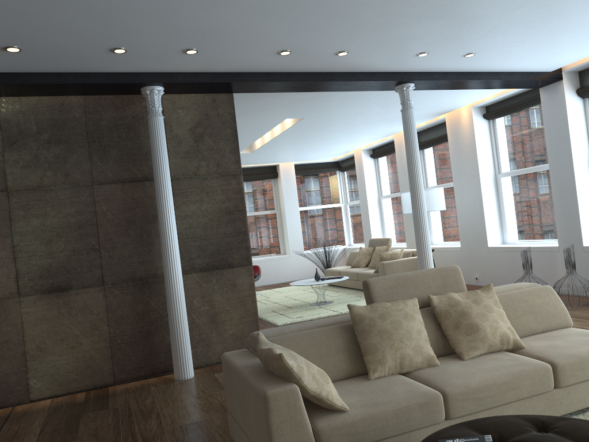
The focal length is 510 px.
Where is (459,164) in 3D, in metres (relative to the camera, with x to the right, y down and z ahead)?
(2.87, -0.98, 8.85)

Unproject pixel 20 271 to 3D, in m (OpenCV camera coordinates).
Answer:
(-2.59, 0.48, 4.82)

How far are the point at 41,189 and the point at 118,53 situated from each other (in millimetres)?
1572

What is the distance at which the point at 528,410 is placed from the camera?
9.75ft

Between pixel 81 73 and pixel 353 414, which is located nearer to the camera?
pixel 353 414

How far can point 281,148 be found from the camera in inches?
411

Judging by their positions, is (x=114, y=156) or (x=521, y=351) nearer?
(x=521, y=351)

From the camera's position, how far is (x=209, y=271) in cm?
544

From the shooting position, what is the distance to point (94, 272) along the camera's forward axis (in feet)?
16.5

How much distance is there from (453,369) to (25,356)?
3910mm

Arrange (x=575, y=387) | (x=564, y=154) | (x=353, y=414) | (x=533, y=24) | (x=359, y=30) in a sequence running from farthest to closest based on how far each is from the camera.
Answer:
(x=564, y=154), (x=533, y=24), (x=359, y=30), (x=575, y=387), (x=353, y=414)

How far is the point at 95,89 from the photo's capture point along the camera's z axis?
193 inches

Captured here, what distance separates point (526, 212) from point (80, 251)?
21.3ft

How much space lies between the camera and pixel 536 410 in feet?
9.83

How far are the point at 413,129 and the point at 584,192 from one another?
263 centimetres

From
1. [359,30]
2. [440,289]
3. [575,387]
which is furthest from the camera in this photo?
[359,30]

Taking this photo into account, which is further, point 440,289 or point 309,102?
point 309,102

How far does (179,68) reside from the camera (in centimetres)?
490

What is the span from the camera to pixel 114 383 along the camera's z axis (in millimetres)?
5058

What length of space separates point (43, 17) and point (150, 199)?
2118 mm

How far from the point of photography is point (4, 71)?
175 inches

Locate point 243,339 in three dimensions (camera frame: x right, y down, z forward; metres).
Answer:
(-0.55, 1.29, 5.52)

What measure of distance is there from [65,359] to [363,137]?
23.5ft
